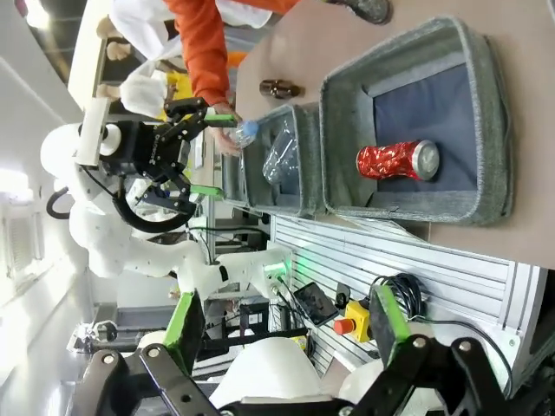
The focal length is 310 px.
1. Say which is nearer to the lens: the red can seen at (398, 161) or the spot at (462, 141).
spot at (462, 141)
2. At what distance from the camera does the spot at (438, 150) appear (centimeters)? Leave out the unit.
37.5
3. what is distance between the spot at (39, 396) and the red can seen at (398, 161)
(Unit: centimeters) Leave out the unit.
337.1
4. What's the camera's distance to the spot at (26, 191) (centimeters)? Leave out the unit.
236.0
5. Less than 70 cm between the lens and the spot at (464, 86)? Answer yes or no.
Yes.
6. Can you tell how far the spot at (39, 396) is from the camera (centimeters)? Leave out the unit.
196.1
